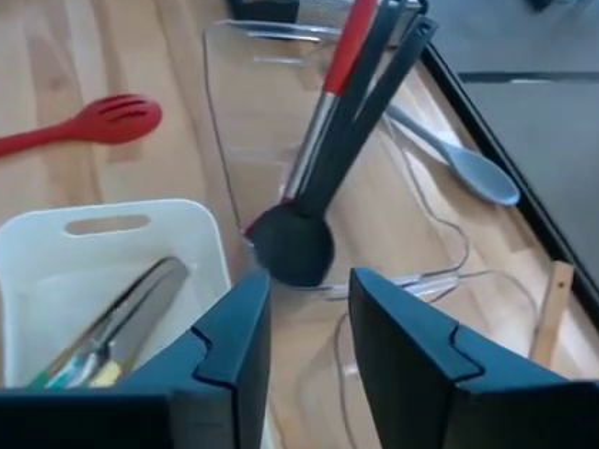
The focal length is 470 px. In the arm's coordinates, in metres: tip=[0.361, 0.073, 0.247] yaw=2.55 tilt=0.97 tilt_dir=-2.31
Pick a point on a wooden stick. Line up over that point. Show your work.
Wooden stick: at (564, 271)
Spot straight below the gripper: (210, 444)
Gap right in the picture ≈ 0.244 m
Gap up in the picture ≈ 0.111 m
Picture right, in the arm's axes = (cos(yaw), sin(yaw)) = (cos(2.55), sin(2.55)) = (-0.830, 0.558)
Picture up, in the arm's axes = (-sin(yaw), cos(yaw)) = (-0.558, -0.830)
Move = gap right × picture right + gap up × picture up = 0.244 × (-0.830, 0.558) + 0.111 × (-0.558, -0.830) = (-0.264, 0.044) m
Goal = tip + move = (0.361, 0.073) + (-0.264, 0.044) = (0.097, 0.117) m
Length of the move = √((-0.264)² + 0.044²) = 0.268 m
Lined up to begin with (within 0.02 m)? 0.268 ≥ 0.02, so no
